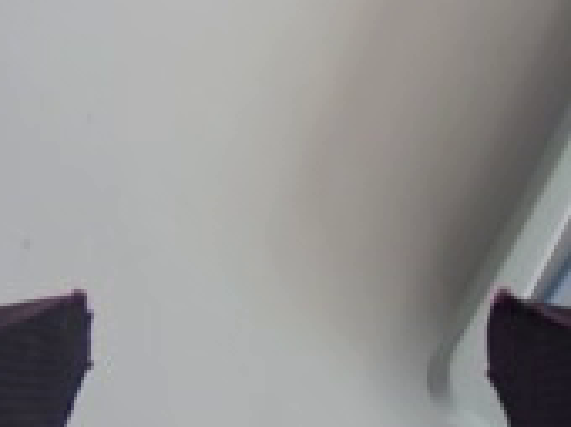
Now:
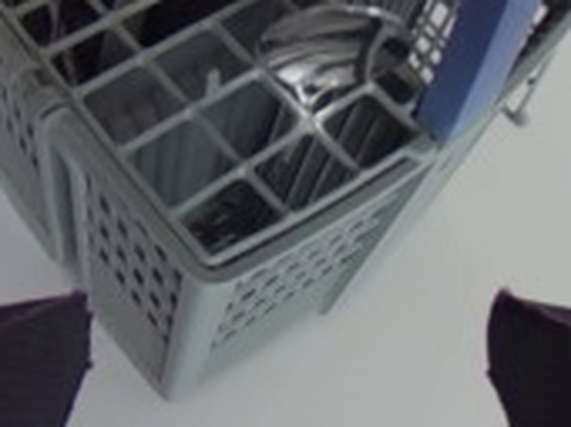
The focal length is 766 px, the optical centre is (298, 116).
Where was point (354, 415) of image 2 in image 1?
out of view
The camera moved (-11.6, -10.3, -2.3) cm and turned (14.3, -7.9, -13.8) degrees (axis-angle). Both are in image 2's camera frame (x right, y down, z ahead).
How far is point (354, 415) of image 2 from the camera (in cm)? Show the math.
In image 1: out of view, so can't triangulate
Depth by eye: about 24.8 cm
